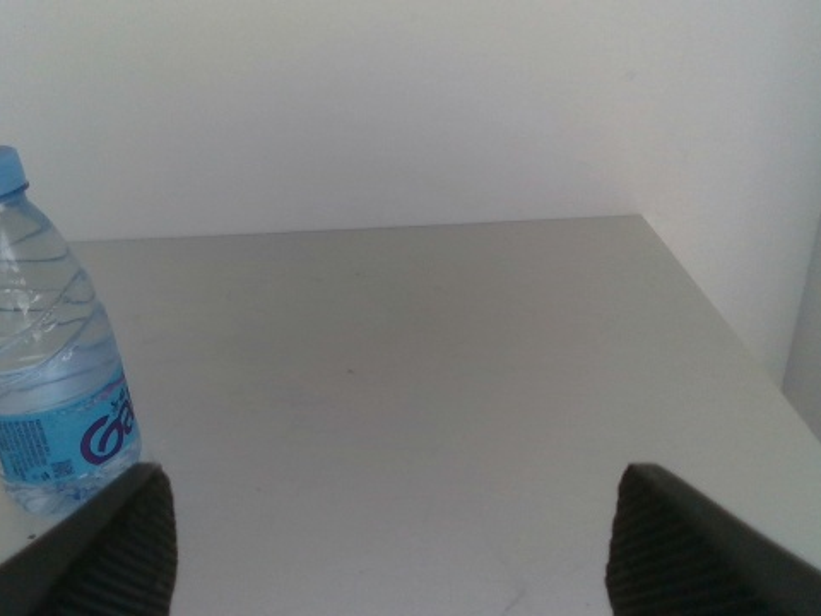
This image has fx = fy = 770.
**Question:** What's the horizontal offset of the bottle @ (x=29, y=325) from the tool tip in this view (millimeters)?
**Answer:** Close to 136mm to the left.

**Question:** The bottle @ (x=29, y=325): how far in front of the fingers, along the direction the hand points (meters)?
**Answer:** Still 0.186m.

